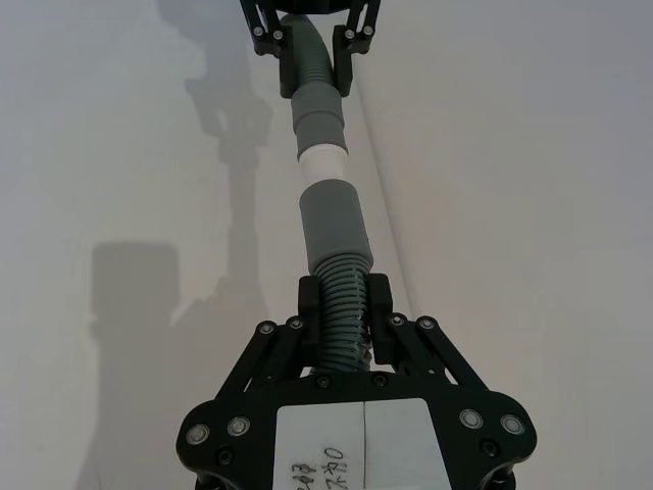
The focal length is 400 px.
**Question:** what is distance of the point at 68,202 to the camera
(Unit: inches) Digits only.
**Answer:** 10

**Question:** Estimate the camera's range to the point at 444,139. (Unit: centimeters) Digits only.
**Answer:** 54

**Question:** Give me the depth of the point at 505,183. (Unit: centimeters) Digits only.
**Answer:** 48

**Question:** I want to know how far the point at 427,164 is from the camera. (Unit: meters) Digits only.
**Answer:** 0.55

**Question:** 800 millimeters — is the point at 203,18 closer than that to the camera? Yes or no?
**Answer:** yes

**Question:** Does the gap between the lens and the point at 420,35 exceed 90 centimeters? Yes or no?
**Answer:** no

